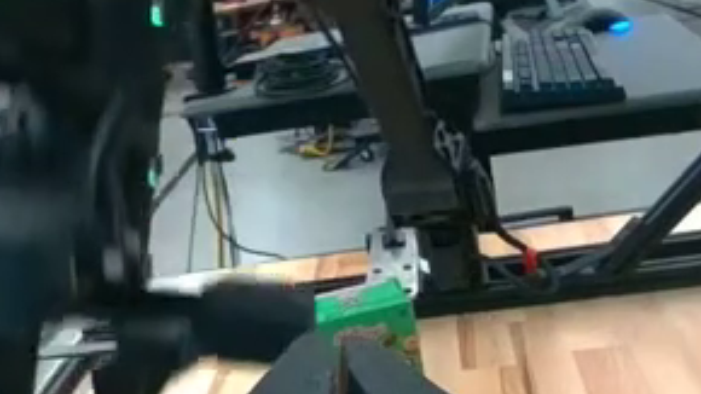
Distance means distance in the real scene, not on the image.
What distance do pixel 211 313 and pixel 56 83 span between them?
0.312ft

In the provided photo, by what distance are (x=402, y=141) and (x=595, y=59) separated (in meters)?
0.70

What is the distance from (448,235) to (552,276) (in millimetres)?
99

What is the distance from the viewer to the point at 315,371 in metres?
0.09

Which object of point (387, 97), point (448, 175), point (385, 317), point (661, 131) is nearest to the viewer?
point (385, 317)

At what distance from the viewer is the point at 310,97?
1.14m

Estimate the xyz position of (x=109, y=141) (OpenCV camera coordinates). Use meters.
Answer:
(-0.085, -0.019, 0.268)

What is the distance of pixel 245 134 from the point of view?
1.20 m

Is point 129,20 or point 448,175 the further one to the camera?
point 448,175

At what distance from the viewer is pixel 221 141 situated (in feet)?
4.06

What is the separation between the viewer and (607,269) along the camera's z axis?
0.72 metres

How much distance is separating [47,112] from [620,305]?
0.56 meters

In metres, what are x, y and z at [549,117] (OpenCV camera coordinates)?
(0.262, -0.105, 1.088)

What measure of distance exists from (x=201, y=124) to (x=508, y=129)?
0.46 m

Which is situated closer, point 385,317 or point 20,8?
point 20,8

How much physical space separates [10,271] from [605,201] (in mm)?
2816

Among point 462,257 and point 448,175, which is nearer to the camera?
point 448,175

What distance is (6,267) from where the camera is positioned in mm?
220

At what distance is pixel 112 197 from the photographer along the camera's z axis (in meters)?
0.27

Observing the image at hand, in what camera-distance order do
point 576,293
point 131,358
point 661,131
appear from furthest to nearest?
point 661,131 > point 576,293 > point 131,358

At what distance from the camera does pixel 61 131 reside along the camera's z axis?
265mm

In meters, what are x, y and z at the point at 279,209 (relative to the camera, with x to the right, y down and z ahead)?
(-0.333, 0.057, 3.555)

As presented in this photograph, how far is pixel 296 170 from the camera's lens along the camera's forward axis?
403.1 centimetres
